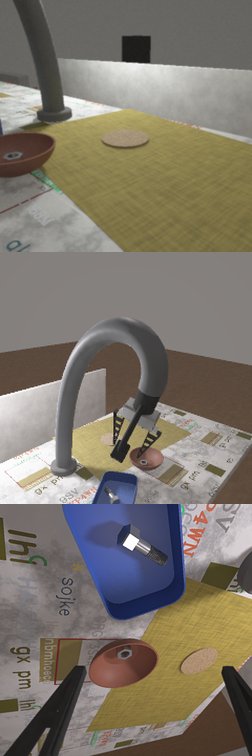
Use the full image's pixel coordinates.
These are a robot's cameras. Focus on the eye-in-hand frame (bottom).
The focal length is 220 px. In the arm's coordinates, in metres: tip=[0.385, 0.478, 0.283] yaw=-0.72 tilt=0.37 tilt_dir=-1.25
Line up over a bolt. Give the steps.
Bolt: at (134, 541)
Where the gripper would land: (96, 521)
Offset right in the picture: about 0.036 m
Offset up in the picture: about -0.017 m
Picture right, in the arm's axes = (cos(yaw), sin(yaw)) = (cos(-0.72), sin(-0.72)) = (0.752, -0.659)
Picture up, in the arm's axes = (-sin(yaw), cos(yaw)) = (0.659, 0.752)
Move = offset right * picture right + offset up * picture up = 0.036 * (0.752, -0.659) + (-0.017) * (0.659, 0.752) = (0.016, -0.037) m
Target = tip + move = (0.385, 0.478) + (0.016, -0.037) = (0.401, 0.441) m
Length of the move = sqrt(0.016^2 + (-0.037)^2) = 0.040 m
Lined up before the move (within 0.02 m)? 0.040 >= 0.02, so no
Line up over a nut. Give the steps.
Nut: at (124, 653)
Where the gripper would land: (96, 521)
Offset right in the picture: about 0.009 m
Offset up in the picture: about -0.230 m
Picture right, in the arm's axes = (cos(yaw), sin(yaw)) = (cos(-0.72), sin(-0.72)) = (0.752, -0.659)
Picture up, in the arm's axes = (-sin(yaw), cos(yaw)) = (0.659, 0.752)
Move = offset right * picture right + offset up * picture up = 0.009 * (0.752, -0.659) + (-0.230) * (0.659, 0.752) = (-0.145, -0.179) m
Target = tip + move = (0.385, 0.478) + (-0.145, -0.179) = (0.240, 0.299) m
Length of the move = sqrt((-0.145)^2 + (-0.179)^2) = 0.230 m
Lined up before the move (within 0.02 m)? 0.230 >= 0.02, so no
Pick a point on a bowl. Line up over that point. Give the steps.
Bowl: at (122, 669)
Where the gripper would land: (96, 521)
Offset right in the picture: about 0.000 m
Offset up in the picture: about -0.275 m
Picture right, in the arm's axes = (cos(yaw), sin(yaw)) = (cos(-0.72), sin(-0.72)) = (0.752, -0.659)
Picture up, in the arm's axes = (-sin(yaw), cos(yaw)) = (0.659, 0.752)
Move = offset right * picture right + offset up * picture up = 0.000 * (0.752, -0.659) + (-0.275) * (0.659, 0.752) = (-0.181, -0.207) m
Target = tip + move = (0.385, 0.478) + (-0.181, -0.207) = (0.204, 0.271) m
Length of the move = sqrt((-0.181)^2 + (-0.207)^2) = 0.275 m
Lined up before the move (within 0.02 m)? 0.275 >= 0.02, so no
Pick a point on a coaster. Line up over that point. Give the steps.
Coaster: at (199, 660)
Where the gripper would land: (96, 521)
Offset right in the picture: about 0.180 m
Offset up in the picture: about -0.332 m
Picture right, in the arm's axes = (cos(yaw), sin(yaw)) = (cos(-0.72), sin(-0.72)) = (0.752, -0.659)
Picture up, in the arm's axes = (-sin(yaw), cos(yaw)) = (0.659, 0.752)
Move = offset right * picture right + offset up * picture up = 0.180 * (0.752, -0.659) + (-0.332) * (0.659, 0.752) = (-0.083, -0.368) m
Target = tip + move = (0.385, 0.478) + (-0.083, -0.368) = (0.302, 0.110) m
Length of the move = sqrt((-0.083)^2 + (-0.368)^2) = 0.377 m
Lined up before the move (within 0.02 m)? 0.377 >= 0.02, so no
